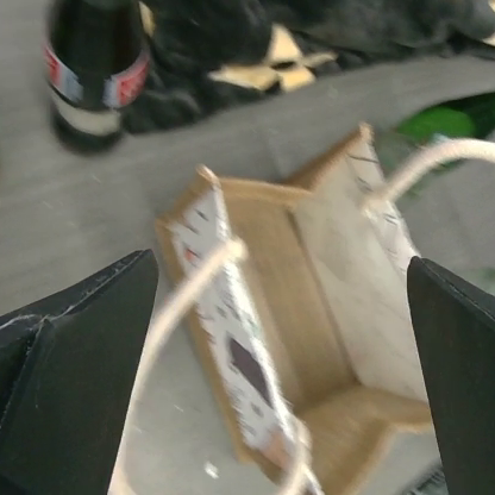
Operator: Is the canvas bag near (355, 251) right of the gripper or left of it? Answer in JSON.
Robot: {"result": "right"}
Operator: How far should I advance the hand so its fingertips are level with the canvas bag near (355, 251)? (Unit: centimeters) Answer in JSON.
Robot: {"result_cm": 14.4}
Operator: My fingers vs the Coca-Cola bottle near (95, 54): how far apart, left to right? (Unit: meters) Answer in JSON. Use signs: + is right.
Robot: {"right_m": -0.101}
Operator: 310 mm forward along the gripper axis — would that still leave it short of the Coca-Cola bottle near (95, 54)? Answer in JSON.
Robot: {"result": false}
